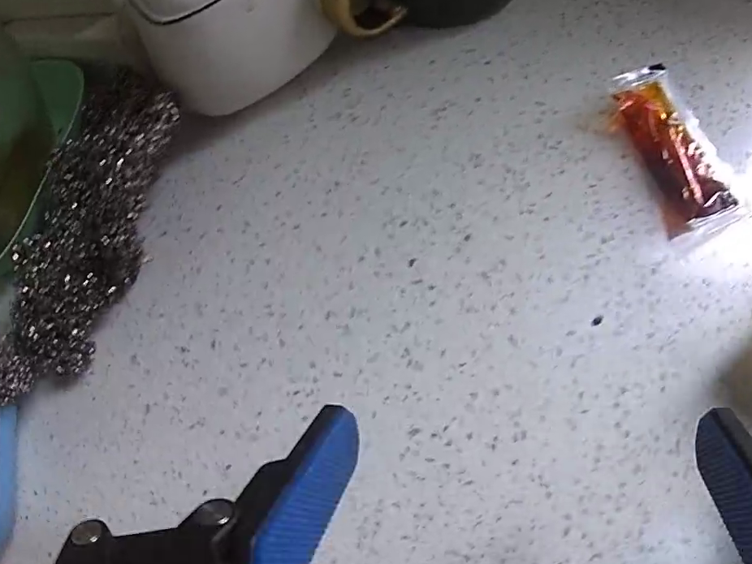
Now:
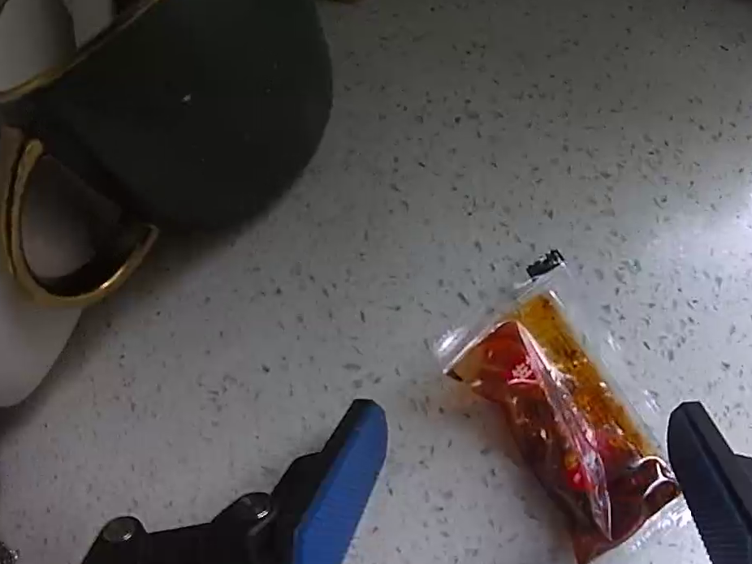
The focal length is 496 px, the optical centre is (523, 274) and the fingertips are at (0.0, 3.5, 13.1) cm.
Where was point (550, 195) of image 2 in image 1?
[652, 45]
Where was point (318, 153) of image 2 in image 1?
[513, 2]
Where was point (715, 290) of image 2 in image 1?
[746, 109]
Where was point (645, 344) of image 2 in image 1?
[709, 124]
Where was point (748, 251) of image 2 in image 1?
out of view
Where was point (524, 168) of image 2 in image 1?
[637, 31]
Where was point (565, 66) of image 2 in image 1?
out of view
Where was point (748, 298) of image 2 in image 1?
out of view
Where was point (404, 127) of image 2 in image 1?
[565, 1]
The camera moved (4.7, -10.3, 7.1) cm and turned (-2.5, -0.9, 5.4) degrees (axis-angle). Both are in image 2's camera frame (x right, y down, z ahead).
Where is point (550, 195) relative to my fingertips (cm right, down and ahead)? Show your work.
Same point in image 1: (652, 45)
Lens distortion: too large to triangulate
Depth ≈ 14.0 cm
Right of the camera = (x − centre x) × depth / focal length = (550 − 523) × 14.0 / 496 = 0.8 cm
Down from the camera = (y − centre y) × depth / focal length = (195 − 274) × 14.0 / 496 = -2.2 cm
From the fingertips = (right, down, depth) − fingertips = (0.8, -2.2, 14.0) − (0.0, 3.5, 13.1) = (0.8, -5.7, 0.9) cm
Between the fingers? no
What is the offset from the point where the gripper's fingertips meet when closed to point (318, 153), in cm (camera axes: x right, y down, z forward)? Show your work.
Same point in image 1: (513, 2)
Lens distortion: too large to triangulate
Depth ≈ 13.8 cm
Right of the camera ≈ -6.2 cm
Down from the camera ≈ -3.7 cm
From the fingertips = (right, down, depth) − fingertips = (-6.2, -3.7, 13.8) − (0.0, 3.5, 13.1) = (-6.2, -7.2, 0.7) cm
Between the fingers? no
